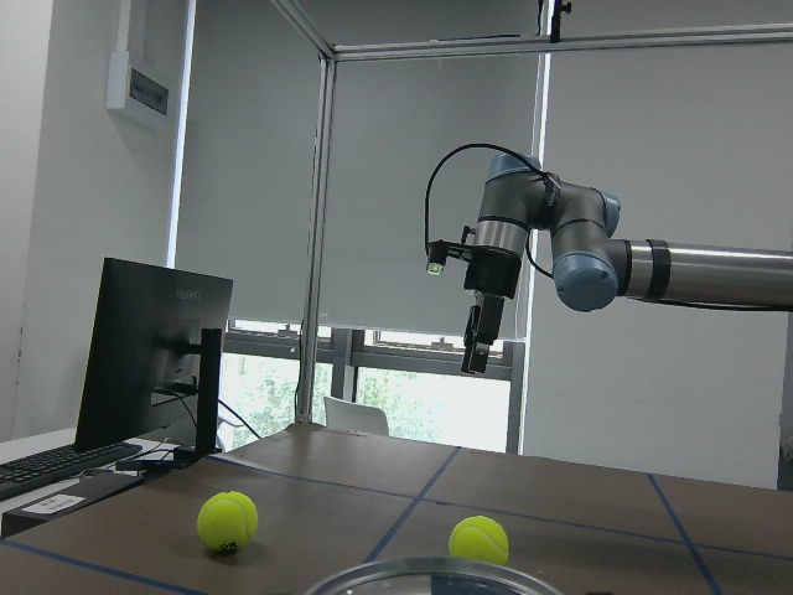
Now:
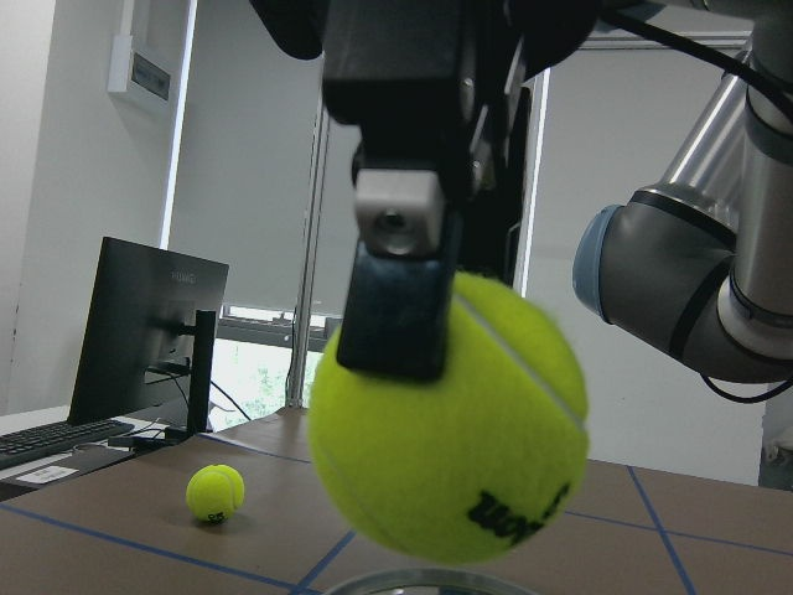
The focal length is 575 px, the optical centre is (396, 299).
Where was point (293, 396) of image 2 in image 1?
[302, 411]
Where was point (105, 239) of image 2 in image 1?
[107, 260]
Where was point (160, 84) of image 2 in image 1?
[158, 99]
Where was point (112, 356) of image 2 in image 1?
[117, 379]
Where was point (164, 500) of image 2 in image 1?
[174, 529]
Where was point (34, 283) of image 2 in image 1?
[37, 303]
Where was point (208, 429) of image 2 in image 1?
[217, 448]
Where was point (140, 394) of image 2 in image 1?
[147, 416]
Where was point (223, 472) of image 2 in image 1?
[235, 500]
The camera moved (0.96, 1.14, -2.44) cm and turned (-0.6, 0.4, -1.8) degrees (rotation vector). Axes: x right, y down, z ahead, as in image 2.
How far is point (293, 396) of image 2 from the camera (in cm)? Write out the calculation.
Match in image 1: (302, 411)
Lens distortion: small
Without the rotation = (302, 411) rotated by (0.6, -0.4, 1.8) degrees = (295, 402)
Parallax in y = 402 - 396 = 6 px, too small to triangulate
Depth: about 142.5 cm
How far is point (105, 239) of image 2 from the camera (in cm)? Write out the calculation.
Match in image 1: (107, 260)
Lens distortion: small
Without the rotation = (107, 260) rotated by (0.6, -0.4, 1.8) degrees = (103, 245)
Parallax in y = 245 - 239 = 6 px, too small to triangulate
Depth: about 95.0 cm
